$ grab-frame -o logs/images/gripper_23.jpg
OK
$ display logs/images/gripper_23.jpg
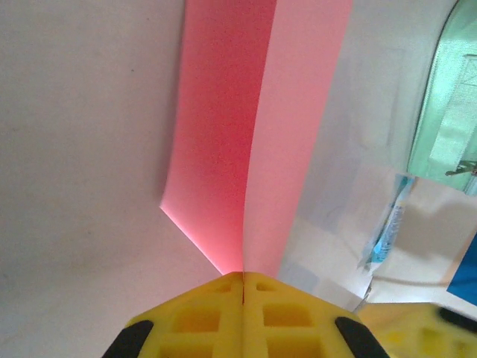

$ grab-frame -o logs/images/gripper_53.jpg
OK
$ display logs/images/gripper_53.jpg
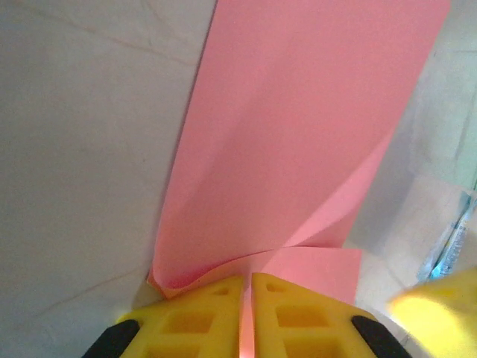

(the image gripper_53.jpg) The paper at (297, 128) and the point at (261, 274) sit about four centimetres from each other.
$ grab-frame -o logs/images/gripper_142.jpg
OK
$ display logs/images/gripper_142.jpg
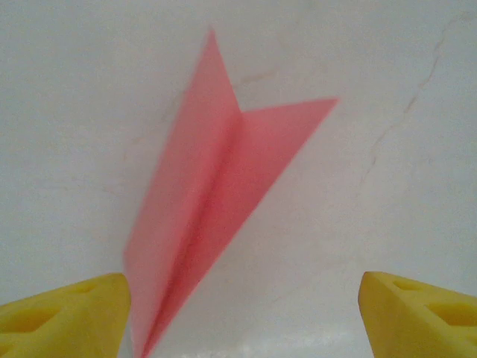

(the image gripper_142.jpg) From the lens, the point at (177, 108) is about twenty-one centimetres away.
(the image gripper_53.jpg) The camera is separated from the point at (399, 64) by eleven centimetres.
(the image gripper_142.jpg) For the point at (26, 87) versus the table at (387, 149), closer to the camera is the point at (26, 87).
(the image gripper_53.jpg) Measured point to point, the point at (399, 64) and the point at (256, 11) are eight centimetres apart.
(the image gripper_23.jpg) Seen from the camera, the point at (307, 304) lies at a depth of seven centimetres.
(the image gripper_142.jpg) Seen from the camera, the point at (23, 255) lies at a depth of nineteen centimetres.
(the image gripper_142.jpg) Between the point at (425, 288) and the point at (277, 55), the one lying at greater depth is the point at (277, 55).
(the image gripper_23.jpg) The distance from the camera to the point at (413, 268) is sixty-three centimetres.
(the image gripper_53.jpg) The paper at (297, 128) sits eight centimetres from the camera.
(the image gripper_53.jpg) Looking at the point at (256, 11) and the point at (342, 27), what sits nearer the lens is the point at (256, 11).
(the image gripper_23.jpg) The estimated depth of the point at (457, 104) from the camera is thirty-three centimetres.
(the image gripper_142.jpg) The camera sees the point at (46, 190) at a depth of nineteen centimetres.
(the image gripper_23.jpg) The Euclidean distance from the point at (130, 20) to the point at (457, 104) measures thirty-eight centimetres.
